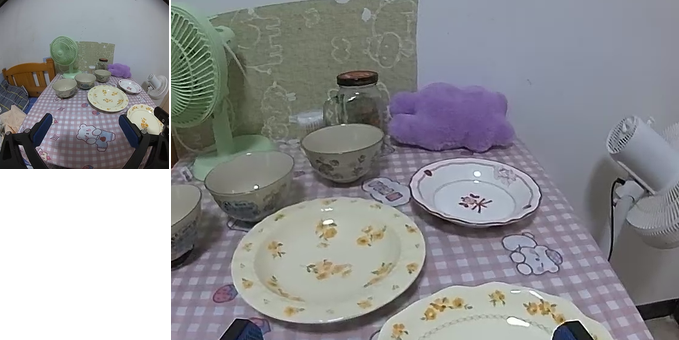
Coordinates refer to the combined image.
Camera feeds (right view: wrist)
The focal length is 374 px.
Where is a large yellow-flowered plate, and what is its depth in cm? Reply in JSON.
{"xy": [328, 258], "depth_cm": 41.1}
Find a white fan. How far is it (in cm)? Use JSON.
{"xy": [673, 181], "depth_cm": 58.8}
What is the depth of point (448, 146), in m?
0.657
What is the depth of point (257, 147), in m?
0.653
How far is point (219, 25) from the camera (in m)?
0.599
